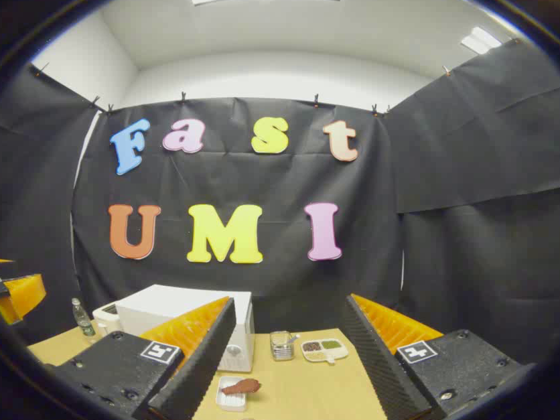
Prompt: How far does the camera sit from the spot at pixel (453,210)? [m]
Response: 0.667 m.

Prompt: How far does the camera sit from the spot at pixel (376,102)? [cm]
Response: 129.2 cm.

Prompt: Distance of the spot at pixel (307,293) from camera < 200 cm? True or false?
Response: True.

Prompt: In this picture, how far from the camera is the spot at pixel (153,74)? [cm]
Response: 139.3 cm.

